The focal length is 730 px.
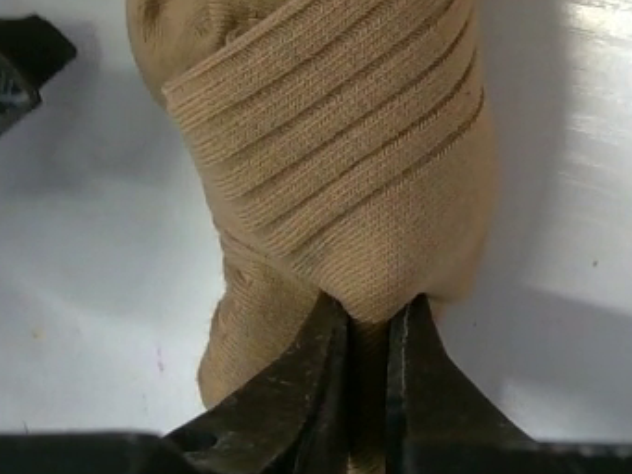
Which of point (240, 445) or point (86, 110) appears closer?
point (240, 445)

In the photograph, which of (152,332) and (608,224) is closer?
(608,224)

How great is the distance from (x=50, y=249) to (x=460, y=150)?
154 mm

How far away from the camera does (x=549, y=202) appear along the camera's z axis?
0.14m

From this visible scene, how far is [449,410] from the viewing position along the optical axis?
85 millimetres

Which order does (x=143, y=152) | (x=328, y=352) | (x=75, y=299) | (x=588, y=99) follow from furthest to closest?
(x=75, y=299), (x=143, y=152), (x=588, y=99), (x=328, y=352)

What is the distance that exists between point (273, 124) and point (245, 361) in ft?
0.17

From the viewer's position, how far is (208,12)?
135 mm

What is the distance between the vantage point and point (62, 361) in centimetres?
24.5

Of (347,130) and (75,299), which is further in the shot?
(75,299)

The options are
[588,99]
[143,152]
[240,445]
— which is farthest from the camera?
[143,152]

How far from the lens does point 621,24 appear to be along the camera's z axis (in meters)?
0.12

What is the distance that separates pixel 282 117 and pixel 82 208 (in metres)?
0.12

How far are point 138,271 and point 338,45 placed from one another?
4.70 inches

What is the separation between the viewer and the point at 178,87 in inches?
4.63

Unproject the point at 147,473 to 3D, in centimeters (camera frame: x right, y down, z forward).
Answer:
(-0.8, 1.1, 3.6)

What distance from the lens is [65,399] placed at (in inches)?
9.79

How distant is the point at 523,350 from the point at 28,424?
0.613ft

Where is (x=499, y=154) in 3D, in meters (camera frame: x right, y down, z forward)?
(0.037, -0.017, 0.143)

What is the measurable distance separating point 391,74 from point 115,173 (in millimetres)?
114

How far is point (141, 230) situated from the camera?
0.21 metres

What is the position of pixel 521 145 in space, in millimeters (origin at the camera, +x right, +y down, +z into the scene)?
(41, -18, 140)

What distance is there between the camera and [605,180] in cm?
13.2
